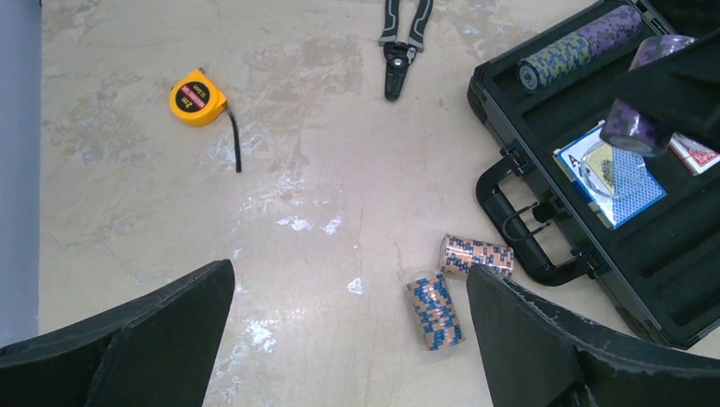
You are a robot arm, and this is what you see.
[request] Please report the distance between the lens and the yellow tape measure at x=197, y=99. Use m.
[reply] 0.467 m
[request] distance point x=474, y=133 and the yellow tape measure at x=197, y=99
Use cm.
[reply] 32.2 cm
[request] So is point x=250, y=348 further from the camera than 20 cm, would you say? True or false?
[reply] True
